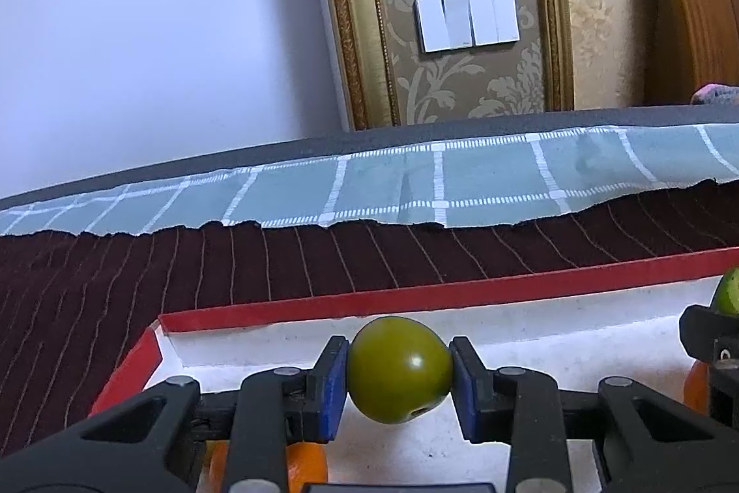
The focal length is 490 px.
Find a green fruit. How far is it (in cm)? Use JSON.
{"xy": [397, 369], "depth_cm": 13.3}
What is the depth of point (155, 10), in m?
0.689
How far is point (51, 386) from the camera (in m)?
0.228
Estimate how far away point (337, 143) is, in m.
0.535
